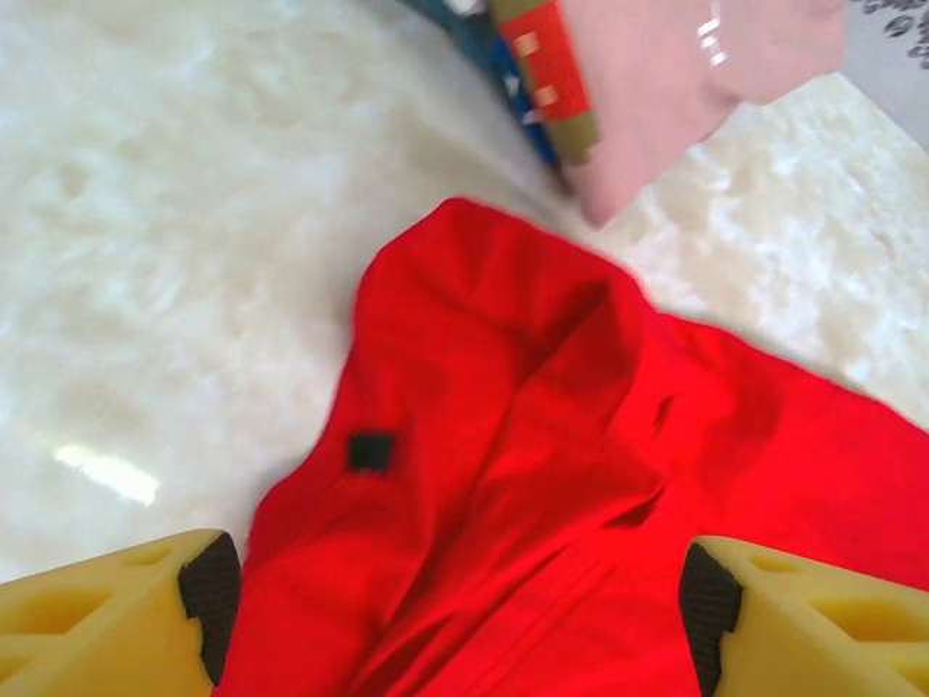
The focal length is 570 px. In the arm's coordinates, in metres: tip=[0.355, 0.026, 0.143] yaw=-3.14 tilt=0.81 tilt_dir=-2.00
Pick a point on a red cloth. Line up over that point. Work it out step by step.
Red cloth: pixel (582, 429)
Spot straight below the gripper: (322, 533)
Offset right in the image ≈ 0.099 m
Offset up in the image ≈ 0.040 m
Image right, in the arm's axes = (cos(yaw), sin(yaw)) = (cos(-3.14), sin(-3.14)) = (-1.000, -0.002)
Image up, in the arm's axes = (-sin(yaw), cos(yaw)) = (0.002, -1.000)
Move = offset right * image right + offset up * image up = 0.099 * (-1.000, -0.002) + 0.040 * (0.002, -1.000) = (-0.099, -0.040) m
Target = tip + move = (0.355, 0.026) + (-0.099, -0.040) = (0.256, -0.014) m
Length of the move = sqrt((-0.099)^2 + (-0.040)^2) = 0.107 m
Lined up before the move (within 0.02 m)? 0.107 >= 0.02, so no
